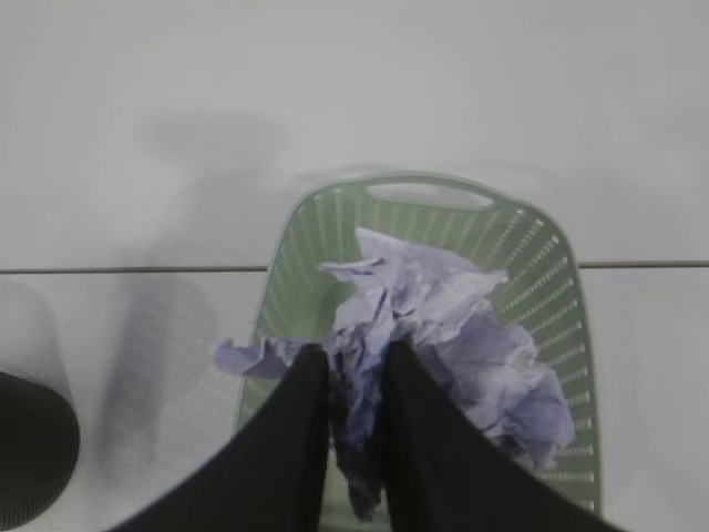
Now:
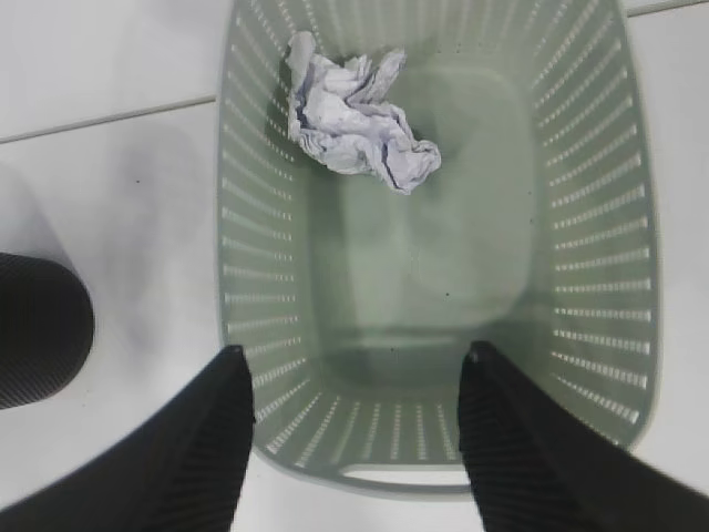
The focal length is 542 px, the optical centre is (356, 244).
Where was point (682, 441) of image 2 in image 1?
out of view
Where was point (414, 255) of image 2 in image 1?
hidden
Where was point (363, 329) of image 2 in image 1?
[332, 502]
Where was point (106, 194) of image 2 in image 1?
[120, 335]
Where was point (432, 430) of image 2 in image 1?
out of view
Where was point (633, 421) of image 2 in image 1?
out of view
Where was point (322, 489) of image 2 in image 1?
out of view
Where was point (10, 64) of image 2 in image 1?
[62, 207]
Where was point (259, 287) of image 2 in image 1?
hidden
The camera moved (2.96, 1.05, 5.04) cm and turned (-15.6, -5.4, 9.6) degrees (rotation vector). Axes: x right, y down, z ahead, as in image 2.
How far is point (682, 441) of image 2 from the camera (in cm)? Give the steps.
Same point in image 1: out of view, so can't triangulate
Depth by eye ≈ 26.3 cm
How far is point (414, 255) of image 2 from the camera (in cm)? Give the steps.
Same point in image 1: hidden, so can't triangulate
Depth by eye ≈ 28.5 cm
